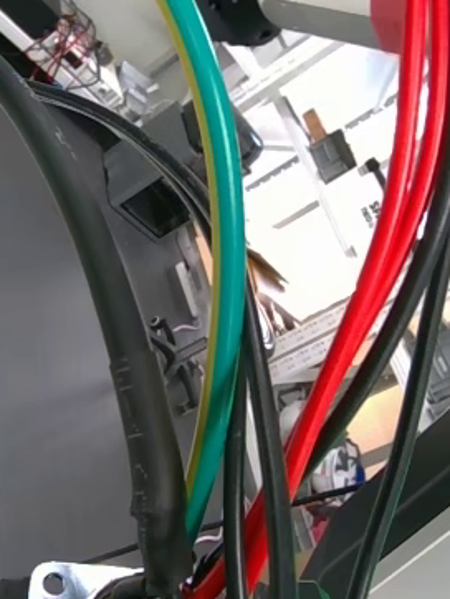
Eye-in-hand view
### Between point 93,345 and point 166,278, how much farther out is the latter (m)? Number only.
0.79

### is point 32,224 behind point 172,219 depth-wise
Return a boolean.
False

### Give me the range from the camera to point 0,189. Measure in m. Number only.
2.12

